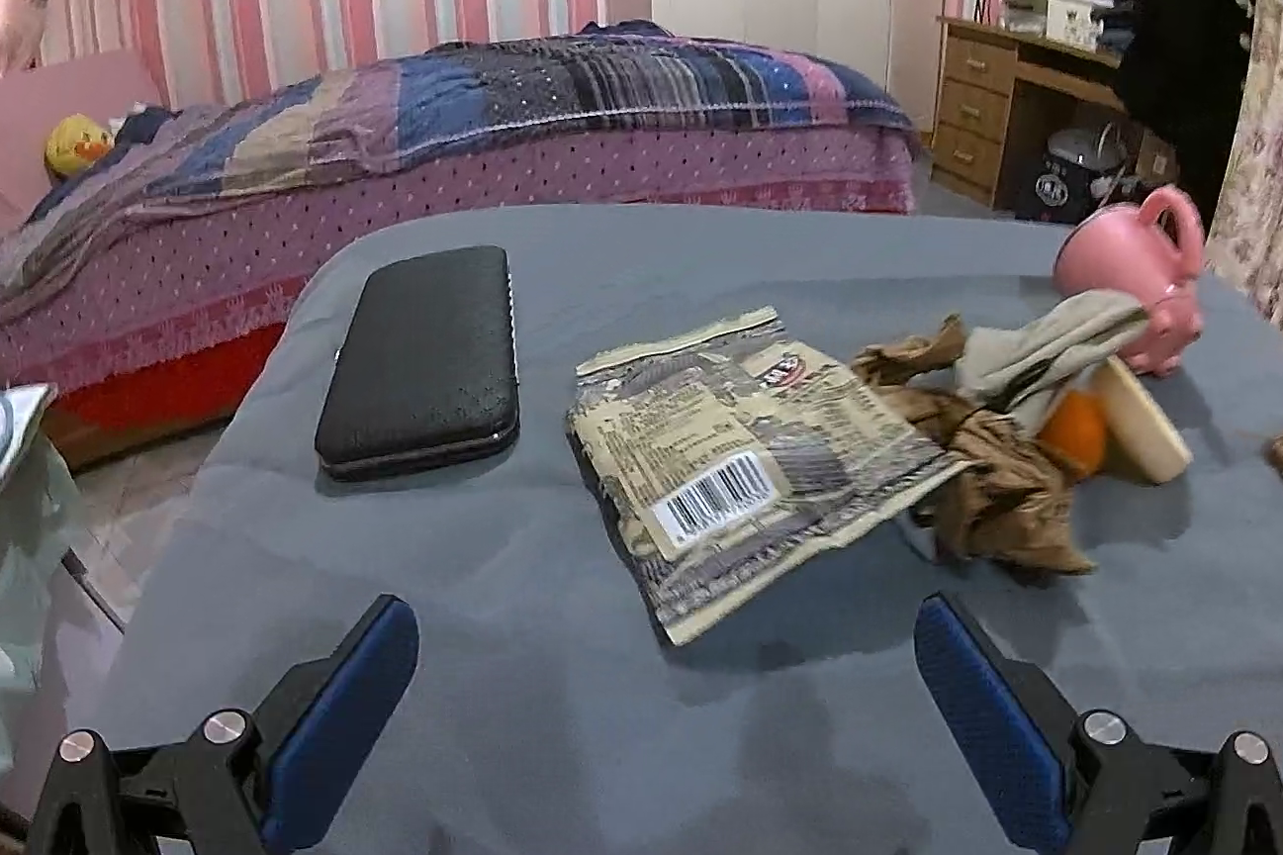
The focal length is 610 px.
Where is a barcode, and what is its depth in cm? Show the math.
Position in the image: (737, 485)
Endpoints: (661, 527), (766, 473)
Apparent span = sqrt((766 - 661)^2 + (527 - 473)^2) = 118 px
Physical span: about 3.3 cm
Depth = focal length * physical span / apparent span = 610 * 3.3 / 118 = 17.1 cm
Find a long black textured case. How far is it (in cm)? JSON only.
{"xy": [423, 392], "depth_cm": 22.2}
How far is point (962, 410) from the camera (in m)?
0.204
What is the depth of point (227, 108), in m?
1.854
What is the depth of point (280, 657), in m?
0.147
